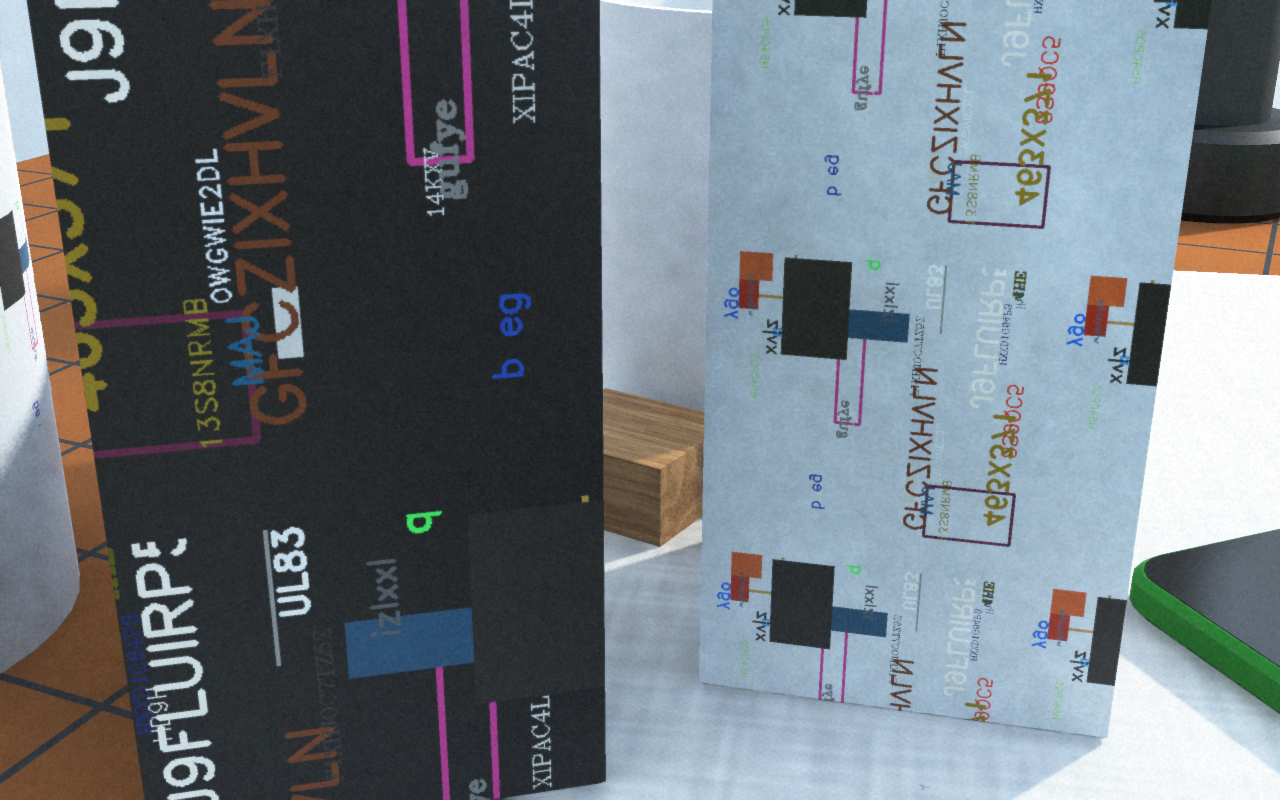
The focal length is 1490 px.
**Question:** Say the depth of the spot at pixel column 897, row 226. [centimetres] Roughly is fine. Digits only.
**Answer:** 23

**Question:** Determine whether the spot at pixel column 698, row 113 is positioned farther from the camera than the spot at pixel column 971, row 585.
**Answer:** yes

**Question:** Find the depth of the spot at pixel column 597, row 576. [centimetres] Roughly is fine. Digits only.
**Answer:** 22

**Question:** How far back from the lens is the spot at pixel column 8, row 551 (centimetres)? Roughly is fine. Digits only.
**Answer:** 27

**Question:** How far into the scene is the spot at pixel column 710, row 316, counting from the camera (centimetres)? Roughly is fine. Digits only.
**Answer:** 24

**Question:** Report the depth value at the spot at pixel column 1017, row 241. [centimetres] Roughly is fine. Digits only.
**Answer:** 22

